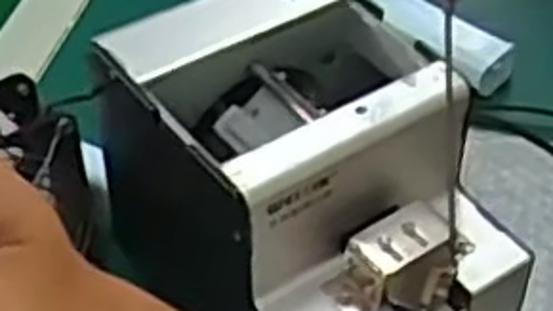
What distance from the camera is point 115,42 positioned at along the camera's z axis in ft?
1.664

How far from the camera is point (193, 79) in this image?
0.508 m

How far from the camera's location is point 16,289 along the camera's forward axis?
0.224m

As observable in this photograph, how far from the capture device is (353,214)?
500 millimetres

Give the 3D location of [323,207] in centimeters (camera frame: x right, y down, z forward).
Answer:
(2.0, 2.2, 47.7)

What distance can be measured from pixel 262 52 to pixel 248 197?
0.328ft

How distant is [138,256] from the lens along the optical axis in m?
0.609

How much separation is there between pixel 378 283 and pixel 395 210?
1.48 inches

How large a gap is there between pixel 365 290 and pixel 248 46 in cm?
12.4

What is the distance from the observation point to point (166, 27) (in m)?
0.513

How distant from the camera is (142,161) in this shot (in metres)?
0.569

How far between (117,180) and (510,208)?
219 mm

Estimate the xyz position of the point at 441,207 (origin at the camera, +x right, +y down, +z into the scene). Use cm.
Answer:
(7.8, 2.4, 52.0)

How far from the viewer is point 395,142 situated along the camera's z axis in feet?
1.577

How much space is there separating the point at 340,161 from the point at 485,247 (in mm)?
89

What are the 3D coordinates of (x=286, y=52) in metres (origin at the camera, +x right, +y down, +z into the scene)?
(0.005, -0.049, 0.534)

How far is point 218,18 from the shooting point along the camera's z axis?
1.722 feet

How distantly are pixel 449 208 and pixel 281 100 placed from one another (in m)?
0.094
